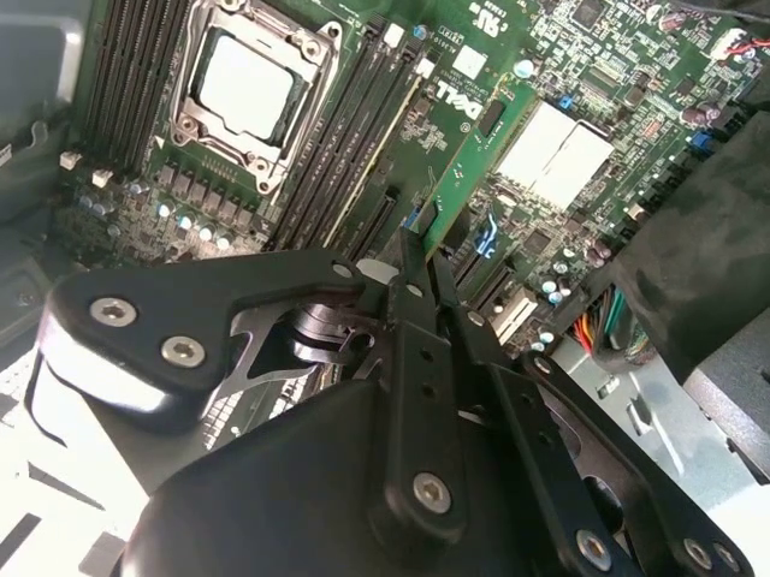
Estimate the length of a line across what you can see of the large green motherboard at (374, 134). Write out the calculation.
Physical size ≈ 32.8 cm
Endpoints: (81, 79), (664, 189)
Size in the image = sqrt((664 - 81)^2 + (189 - 79)^2) = 593 px
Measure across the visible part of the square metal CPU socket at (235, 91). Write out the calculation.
Physical size ≈ 7.9 cm
Endpoints: (178, 76), (318, 113)
Size in the image = sqrt((318 - 178)^2 + (113 - 76)^2) = 145 px
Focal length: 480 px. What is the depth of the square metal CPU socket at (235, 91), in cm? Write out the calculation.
Depth = focal length * physical size / size in the image = 480 * 7.9 / 145 = 26.2 cm
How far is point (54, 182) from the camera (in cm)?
29.3
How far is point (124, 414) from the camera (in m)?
0.071
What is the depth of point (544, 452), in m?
0.083
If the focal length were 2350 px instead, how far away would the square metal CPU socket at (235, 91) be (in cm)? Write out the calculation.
Depth = focal length * physical size / size in the image = 2350 * 7.9 / 145 = 128.0 cm
